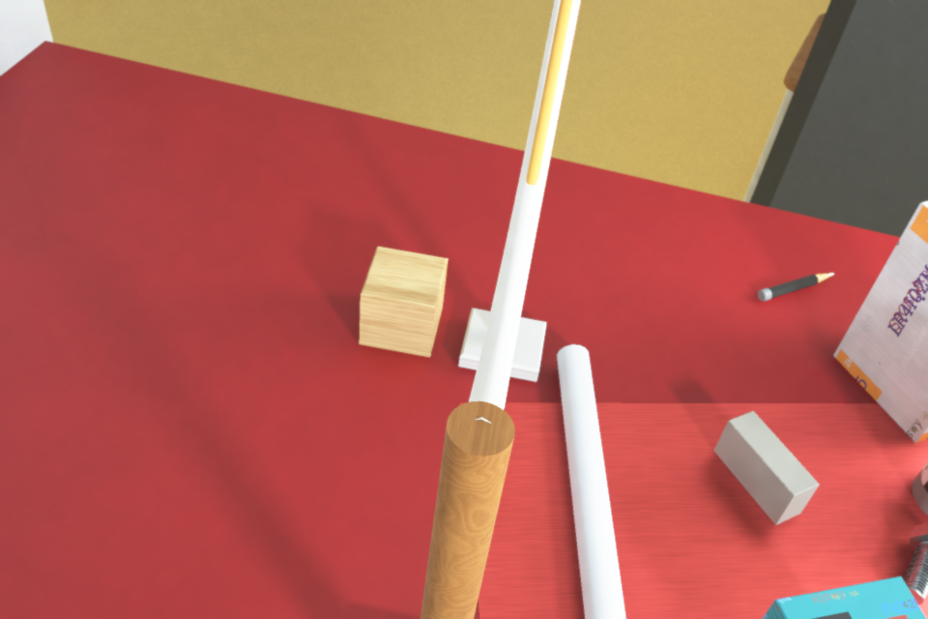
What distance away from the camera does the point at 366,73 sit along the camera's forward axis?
107.29 inches

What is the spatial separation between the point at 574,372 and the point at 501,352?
1.078ft

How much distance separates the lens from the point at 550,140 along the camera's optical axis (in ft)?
1.51

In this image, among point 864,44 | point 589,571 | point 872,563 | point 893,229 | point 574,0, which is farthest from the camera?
point 893,229

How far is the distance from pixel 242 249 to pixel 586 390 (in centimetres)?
32.2

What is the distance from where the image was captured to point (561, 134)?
259.4cm

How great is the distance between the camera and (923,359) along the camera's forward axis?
0.67 meters

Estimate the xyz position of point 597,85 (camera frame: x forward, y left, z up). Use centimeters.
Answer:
(281.0, -41.6, 69.5)

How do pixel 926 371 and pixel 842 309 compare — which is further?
pixel 842 309

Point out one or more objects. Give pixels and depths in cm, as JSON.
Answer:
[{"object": "bolt", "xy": [918, 564], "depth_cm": 59.8}, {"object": "block", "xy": [766, 467], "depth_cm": 62.2}]

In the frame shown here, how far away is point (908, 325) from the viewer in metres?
0.68

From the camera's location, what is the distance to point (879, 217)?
1.65 metres

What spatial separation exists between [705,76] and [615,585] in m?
2.62

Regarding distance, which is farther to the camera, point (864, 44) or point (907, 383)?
point (864, 44)

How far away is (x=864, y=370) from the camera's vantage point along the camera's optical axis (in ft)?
2.38

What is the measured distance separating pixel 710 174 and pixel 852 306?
1.79m

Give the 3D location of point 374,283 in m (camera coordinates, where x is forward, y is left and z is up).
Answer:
(0.682, 0.067, 0.019)

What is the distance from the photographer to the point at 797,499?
24.15 inches
